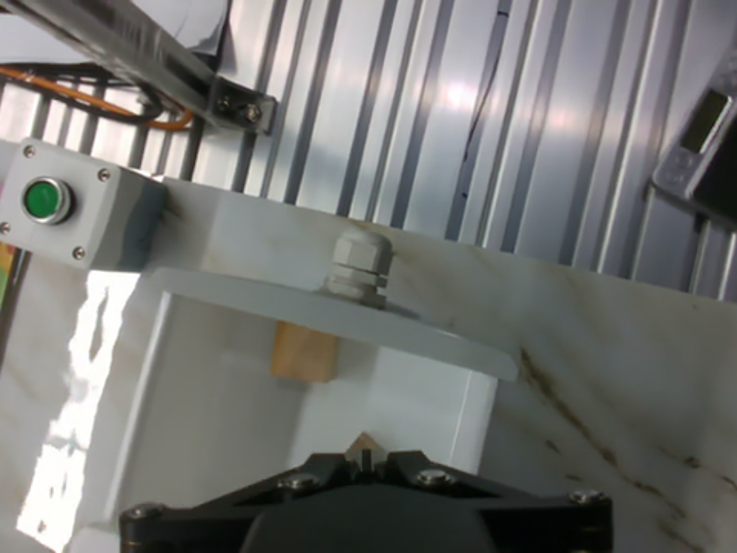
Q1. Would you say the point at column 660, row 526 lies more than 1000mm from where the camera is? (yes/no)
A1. no

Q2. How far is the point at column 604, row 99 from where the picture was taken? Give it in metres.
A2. 0.481m

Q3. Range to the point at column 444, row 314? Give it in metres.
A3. 0.484m

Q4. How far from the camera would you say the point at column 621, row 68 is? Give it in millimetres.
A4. 478mm

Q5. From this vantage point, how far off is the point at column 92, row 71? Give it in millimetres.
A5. 520mm

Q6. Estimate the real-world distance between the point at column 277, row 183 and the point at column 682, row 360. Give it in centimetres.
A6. 30.5cm

